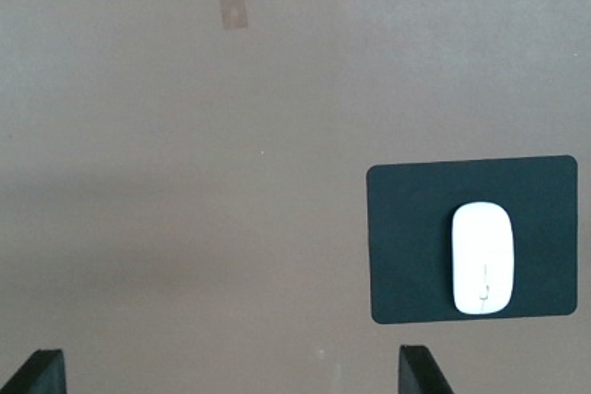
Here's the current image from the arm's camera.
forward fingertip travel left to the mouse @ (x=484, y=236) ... 37.4 cm
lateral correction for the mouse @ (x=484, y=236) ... Right
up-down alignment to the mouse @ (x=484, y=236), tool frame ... Down 5.9 cm
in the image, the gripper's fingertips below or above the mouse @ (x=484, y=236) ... Below
